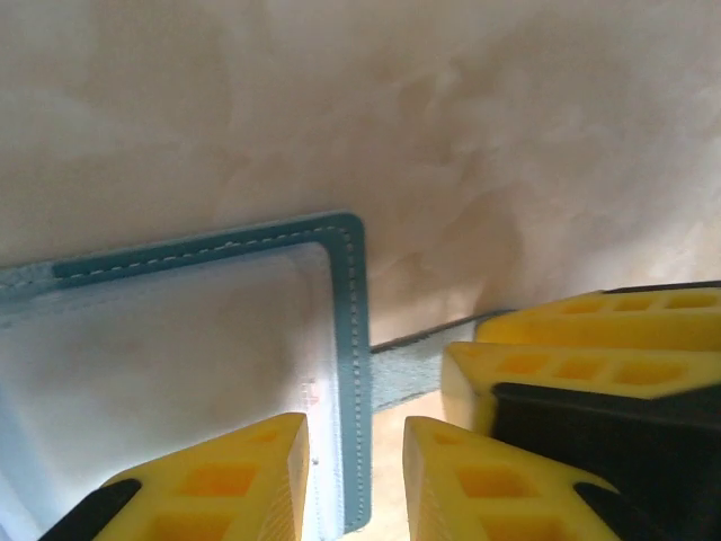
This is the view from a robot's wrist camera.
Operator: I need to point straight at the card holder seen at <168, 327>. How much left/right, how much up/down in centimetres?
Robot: left by 3.9 cm, up by 2.2 cm
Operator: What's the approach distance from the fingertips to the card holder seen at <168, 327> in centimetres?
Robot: about 0.7 cm
